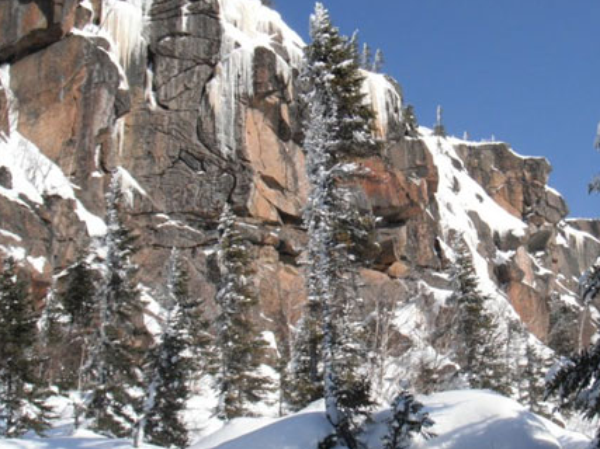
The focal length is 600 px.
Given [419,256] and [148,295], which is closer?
[148,295]

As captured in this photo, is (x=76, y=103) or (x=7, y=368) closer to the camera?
(x=7, y=368)

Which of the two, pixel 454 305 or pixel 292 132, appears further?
pixel 292 132

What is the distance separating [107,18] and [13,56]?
926 centimetres

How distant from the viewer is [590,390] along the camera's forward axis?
977cm

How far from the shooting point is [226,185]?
52.4 metres

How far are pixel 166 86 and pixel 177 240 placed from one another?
14712mm

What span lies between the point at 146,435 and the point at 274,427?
37.9ft

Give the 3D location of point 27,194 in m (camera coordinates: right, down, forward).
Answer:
(-18.96, -2.11, 42.90)

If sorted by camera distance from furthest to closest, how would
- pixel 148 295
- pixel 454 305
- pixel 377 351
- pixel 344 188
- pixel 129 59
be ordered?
pixel 129 59, pixel 148 295, pixel 454 305, pixel 377 351, pixel 344 188

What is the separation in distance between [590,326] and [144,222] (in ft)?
180

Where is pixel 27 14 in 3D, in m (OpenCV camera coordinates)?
(-21.29, -16.44, 48.16)

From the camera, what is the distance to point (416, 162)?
220 feet

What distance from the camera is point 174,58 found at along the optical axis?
5523 cm

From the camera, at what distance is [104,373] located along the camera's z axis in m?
25.8

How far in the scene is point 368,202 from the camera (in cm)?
5612

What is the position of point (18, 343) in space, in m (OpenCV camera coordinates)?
(-10.82, 4.58, 23.76)

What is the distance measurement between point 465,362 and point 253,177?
94.4 feet

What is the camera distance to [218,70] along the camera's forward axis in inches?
2176

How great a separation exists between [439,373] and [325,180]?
13434mm

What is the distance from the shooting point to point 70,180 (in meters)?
47.2

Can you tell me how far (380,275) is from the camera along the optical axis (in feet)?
183

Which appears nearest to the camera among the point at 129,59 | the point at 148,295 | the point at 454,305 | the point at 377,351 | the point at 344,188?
the point at 344,188
